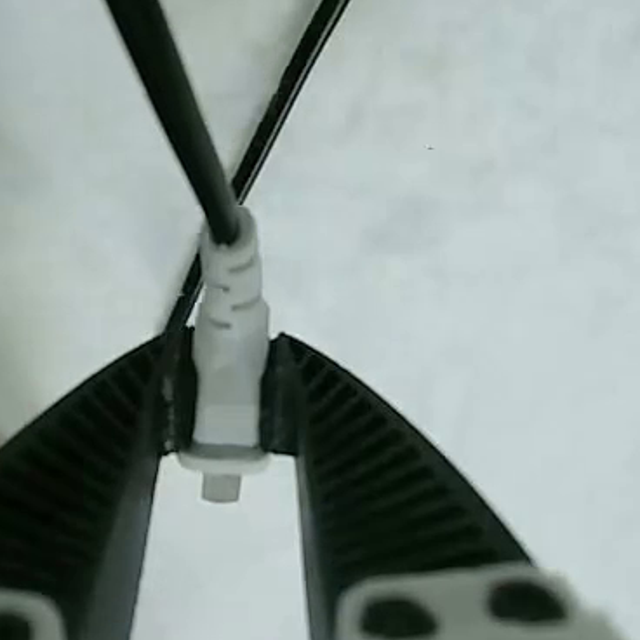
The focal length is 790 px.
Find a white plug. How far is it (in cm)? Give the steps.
Location: (233, 322)
Edge pixels: (193, 355), (266, 356)
Span in the image = sqrt((266 - 193)^2 + (356 - 355)^2) = 73 px
Actual span: about 1.2 cm
Depth = focal length * actual span / span in the image = 790 * 1.2 / 73 = 13.0 cm
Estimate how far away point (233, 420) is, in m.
0.12
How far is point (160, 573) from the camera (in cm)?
26.2
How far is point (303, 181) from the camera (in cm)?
19.5
